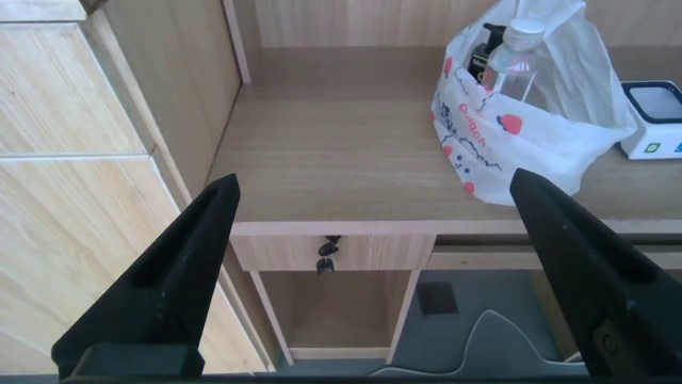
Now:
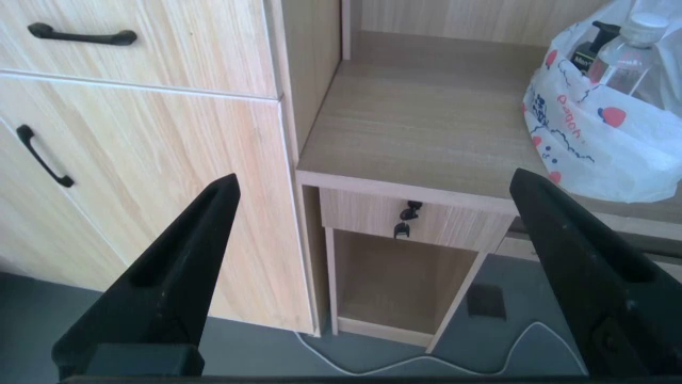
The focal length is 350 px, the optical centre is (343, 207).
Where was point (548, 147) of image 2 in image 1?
[459, 157]
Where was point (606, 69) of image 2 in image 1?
[497, 77]
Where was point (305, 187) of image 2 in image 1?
hidden
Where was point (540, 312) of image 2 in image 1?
[490, 299]
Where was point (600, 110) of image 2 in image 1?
[499, 118]
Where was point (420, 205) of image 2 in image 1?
[338, 238]
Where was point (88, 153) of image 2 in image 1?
out of view
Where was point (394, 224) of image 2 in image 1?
[316, 260]
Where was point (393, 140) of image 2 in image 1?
[302, 169]
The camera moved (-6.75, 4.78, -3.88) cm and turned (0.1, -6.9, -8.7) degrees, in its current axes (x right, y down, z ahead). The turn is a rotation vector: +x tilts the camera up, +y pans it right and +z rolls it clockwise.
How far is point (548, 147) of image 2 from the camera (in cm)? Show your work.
In image 1: (459, 157)
Lens distortion: small
With the camera's turn undone = (459, 157) rotated by (-0.1, 6.9, 8.7) degrees = (514, 177)
Shift in x = 514 − 548 = -34 px
Pixels from centre = 514 − 343 = 171 px
Depth = (focal length × move right − pixels from centre × move ahead) ÷ shift = (350 × (-6.75) − 171 × (-3.88)) ÷ (-34) = (-2362.5 − (-663.48)) ÷ (-34) = -1699.02 ÷ (-34) = 50.0 cm
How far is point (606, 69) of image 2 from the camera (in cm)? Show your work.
In image 1: (497, 77)
Lens distortion: small
With the camera's turn undone = (497, 77) rotated by (-0.1, 6.9, 8.7) degrees = (570, 99)
Shift in x = 570 − 606 = -36 px
Pixels from centre = 570 − 343 = 227 px
Depth = (focal length × move right − pixels from centre × move ahead) ÷ shift = (350 × (-6.75) − 227 × (-3.88)) ÷ (-36) = (-2362.5 − (-880.76)) ÷ (-36) = -1481.74 ÷ (-36) = 41.2 cm
